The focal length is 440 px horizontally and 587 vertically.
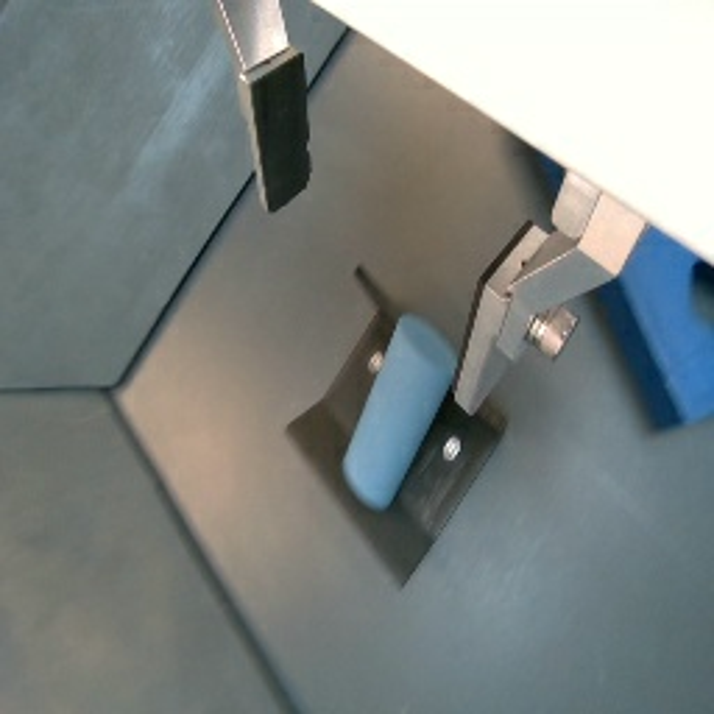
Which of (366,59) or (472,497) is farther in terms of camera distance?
(366,59)

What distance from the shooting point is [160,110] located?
0.38m

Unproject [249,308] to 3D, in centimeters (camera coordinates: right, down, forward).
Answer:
(-9.1, -3.3, 39.7)

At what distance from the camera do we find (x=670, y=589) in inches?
10.73

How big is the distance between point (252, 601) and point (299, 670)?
0.184 feet

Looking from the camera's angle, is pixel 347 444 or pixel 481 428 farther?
pixel 347 444

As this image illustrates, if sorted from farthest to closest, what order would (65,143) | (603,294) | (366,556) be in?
1. (65,143)
2. (366,556)
3. (603,294)

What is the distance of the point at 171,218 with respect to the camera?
0.40 metres

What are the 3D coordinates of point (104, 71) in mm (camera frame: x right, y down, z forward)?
(-206, -181, 363)

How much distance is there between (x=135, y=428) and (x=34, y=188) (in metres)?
0.18

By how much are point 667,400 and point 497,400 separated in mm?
103

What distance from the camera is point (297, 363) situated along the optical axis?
1.229 feet

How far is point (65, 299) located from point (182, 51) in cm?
19.9

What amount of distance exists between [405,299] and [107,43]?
11.61 inches

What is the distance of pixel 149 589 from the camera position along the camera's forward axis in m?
0.34

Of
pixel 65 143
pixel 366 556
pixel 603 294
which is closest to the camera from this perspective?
pixel 603 294

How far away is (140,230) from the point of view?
0.40 meters

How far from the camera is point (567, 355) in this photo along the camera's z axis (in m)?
0.31

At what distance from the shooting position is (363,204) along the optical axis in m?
0.38

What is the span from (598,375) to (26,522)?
447mm

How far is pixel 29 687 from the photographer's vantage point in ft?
0.97

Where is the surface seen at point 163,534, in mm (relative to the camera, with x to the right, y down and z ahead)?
(-159, 114, 371)

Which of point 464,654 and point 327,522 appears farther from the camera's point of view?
point 327,522
